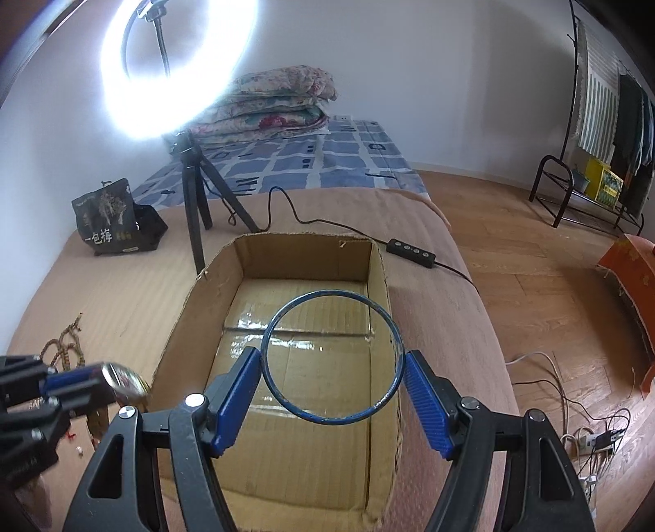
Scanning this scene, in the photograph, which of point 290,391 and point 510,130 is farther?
point 510,130

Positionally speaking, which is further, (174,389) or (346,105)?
(346,105)

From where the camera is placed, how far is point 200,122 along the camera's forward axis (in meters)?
0.819

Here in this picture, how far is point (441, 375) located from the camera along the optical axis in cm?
21.7

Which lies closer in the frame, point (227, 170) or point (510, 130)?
point (227, 170)

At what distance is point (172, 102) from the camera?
0.641 ft

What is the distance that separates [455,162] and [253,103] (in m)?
1.298

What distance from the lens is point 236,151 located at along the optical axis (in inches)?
32.67

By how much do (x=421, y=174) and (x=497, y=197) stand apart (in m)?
0.508

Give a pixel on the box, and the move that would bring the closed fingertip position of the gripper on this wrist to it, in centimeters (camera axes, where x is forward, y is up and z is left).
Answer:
[205, 302], offset (10.0, 1.9, 12.5)

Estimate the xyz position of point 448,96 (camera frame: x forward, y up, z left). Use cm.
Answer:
(106.9, 112.7, -71.6)

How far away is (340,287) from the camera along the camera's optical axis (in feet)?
0.953

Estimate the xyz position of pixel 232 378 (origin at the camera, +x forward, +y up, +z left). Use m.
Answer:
(0.089, -0.037, 0.038)

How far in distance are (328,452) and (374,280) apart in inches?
6.52

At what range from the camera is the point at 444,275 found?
31.5 centimetres

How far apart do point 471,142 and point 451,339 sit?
162.4cm

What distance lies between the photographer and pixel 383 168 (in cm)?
61.7

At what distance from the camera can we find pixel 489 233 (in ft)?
3.124

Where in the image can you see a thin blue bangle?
[273,325]
